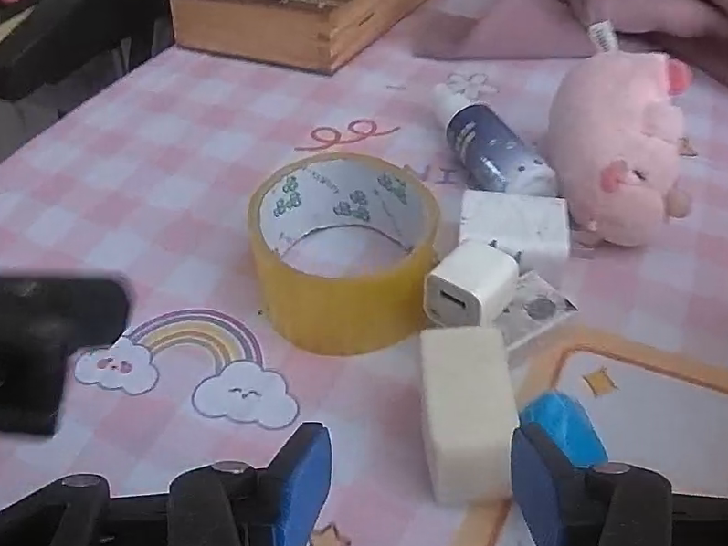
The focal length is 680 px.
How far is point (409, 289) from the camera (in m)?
0.274
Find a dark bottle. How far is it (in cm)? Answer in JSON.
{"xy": [494, 149], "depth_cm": 34.2}
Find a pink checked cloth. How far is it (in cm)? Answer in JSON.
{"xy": [146, 144], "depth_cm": 39.6}
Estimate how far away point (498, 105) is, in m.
0.434
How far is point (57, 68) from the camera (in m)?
0.533
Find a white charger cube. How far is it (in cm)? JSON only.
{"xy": [472, 292], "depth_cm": 25.7}
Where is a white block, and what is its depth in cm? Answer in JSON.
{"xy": [464, 418], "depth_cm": 21.7}
